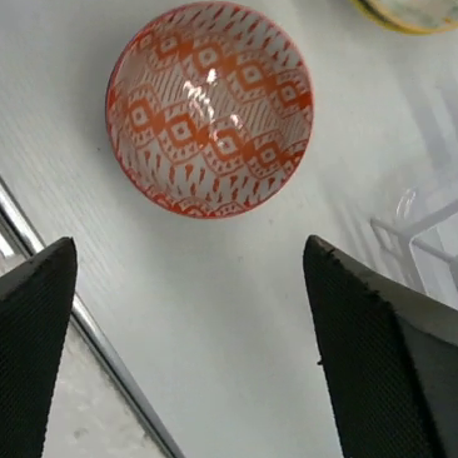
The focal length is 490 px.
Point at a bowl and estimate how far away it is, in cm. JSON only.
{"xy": [208, 108], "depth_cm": 31.0}
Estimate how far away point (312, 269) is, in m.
0.142
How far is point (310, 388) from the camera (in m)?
0.399
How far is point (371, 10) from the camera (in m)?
0.297
